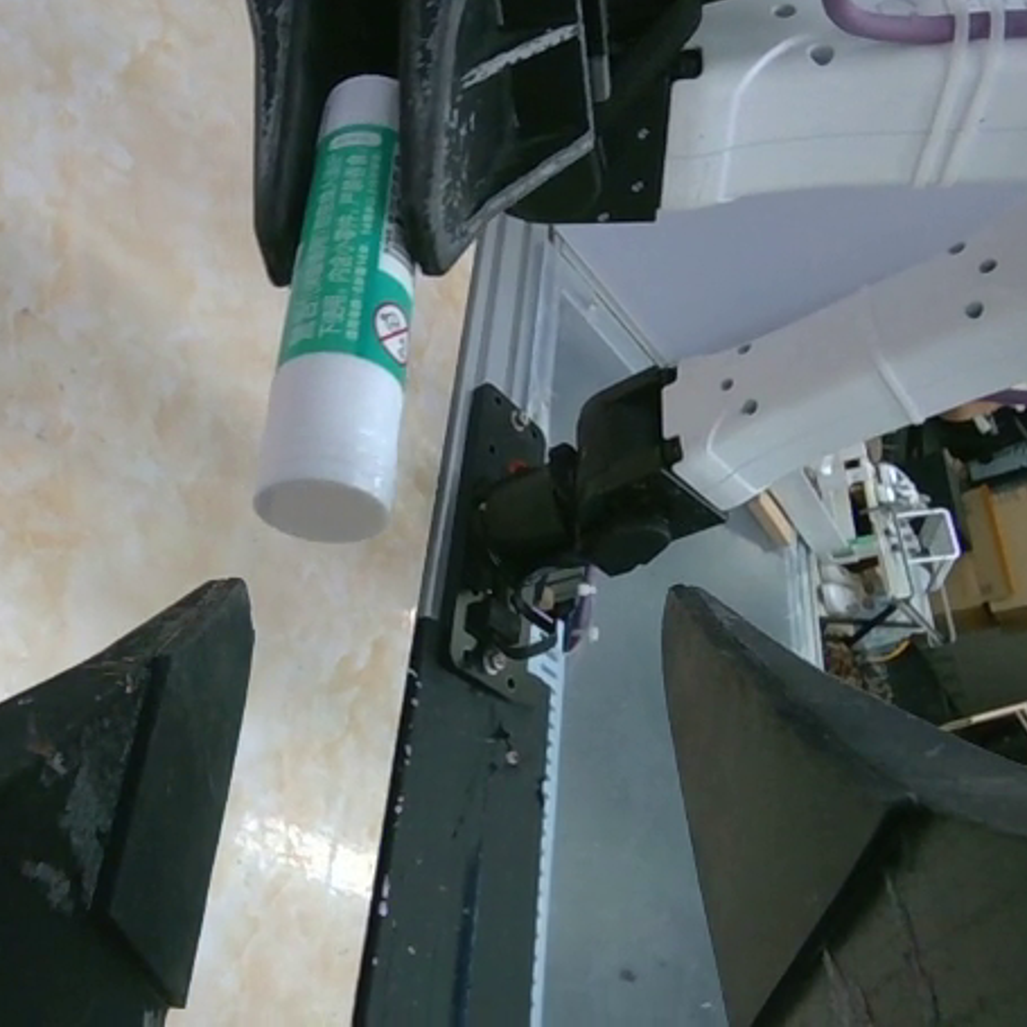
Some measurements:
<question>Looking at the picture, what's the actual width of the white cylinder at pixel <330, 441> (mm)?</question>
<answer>18 millimeters</answer>
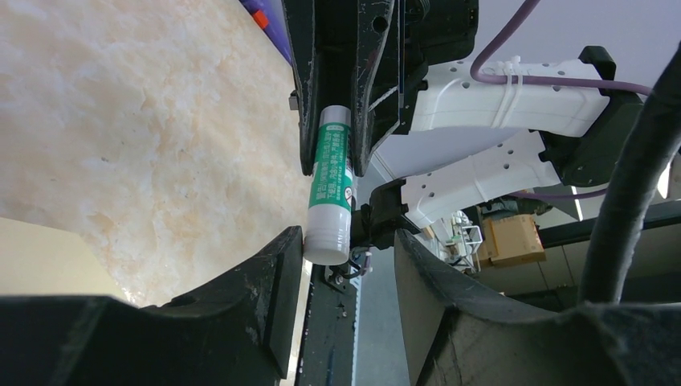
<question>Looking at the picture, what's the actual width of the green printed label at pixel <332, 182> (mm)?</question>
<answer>17 millimeters</answer>
